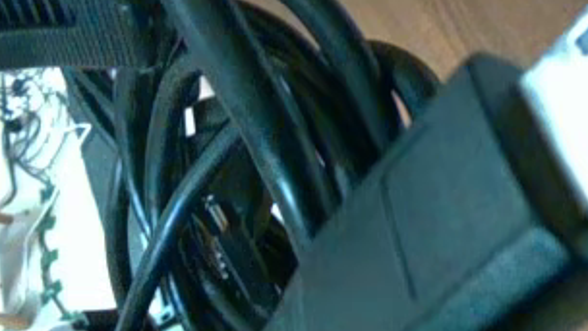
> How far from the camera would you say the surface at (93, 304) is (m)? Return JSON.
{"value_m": 1.928}
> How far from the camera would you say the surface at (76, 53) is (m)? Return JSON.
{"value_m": 0.127}
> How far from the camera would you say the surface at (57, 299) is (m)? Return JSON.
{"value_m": 2.022}
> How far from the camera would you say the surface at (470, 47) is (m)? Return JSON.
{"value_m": 0.586}
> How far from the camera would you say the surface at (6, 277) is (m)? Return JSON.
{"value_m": 2.179}
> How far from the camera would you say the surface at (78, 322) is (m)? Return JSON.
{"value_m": 0.464}
